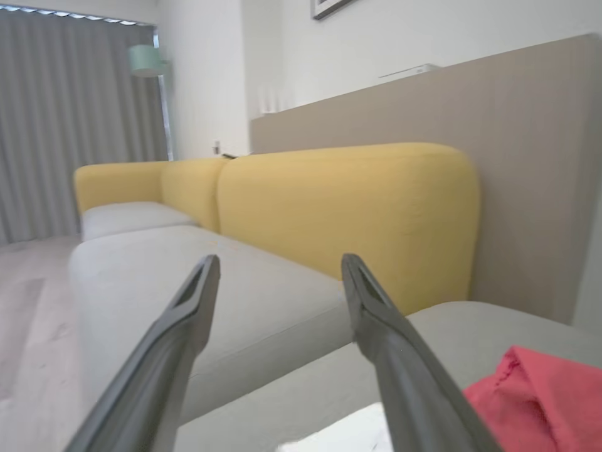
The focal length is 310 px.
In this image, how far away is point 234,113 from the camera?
1918 millimetres

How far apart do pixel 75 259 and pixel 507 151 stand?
4.600 ft

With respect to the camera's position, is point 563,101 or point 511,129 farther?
point 511,129

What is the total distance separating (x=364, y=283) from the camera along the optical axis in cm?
9.1

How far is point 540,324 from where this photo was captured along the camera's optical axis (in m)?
0.531

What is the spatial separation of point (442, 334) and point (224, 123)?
1.942 m

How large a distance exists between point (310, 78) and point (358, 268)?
1821 millimetres

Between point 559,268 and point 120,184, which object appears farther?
point 120,184

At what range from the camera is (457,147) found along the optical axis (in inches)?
35.08

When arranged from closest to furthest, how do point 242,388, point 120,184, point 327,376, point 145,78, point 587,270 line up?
point 327,376, point 242,388, point 587,270, point 120,184, point 145,78

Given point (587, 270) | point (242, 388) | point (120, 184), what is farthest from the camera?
point (120, 184)

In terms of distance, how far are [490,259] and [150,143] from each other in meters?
3.308

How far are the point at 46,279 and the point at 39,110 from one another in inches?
72.91

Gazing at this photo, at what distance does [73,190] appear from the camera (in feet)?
9.268

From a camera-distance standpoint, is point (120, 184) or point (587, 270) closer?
point (587, 270)

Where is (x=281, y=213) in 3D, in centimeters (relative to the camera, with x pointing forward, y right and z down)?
(106.2, -6.7, -4.2)

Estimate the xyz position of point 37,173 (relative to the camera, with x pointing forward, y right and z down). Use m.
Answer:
(2.632, -2.439, -0.494)

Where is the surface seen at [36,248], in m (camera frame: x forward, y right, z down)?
(2.335, -2.196, 0.181)

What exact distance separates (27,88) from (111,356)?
3.265 m

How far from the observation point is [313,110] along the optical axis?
53.21 inches

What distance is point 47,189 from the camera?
2691 millimetres

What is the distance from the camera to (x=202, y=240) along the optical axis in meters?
1.114

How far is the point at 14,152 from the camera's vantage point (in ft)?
8.232
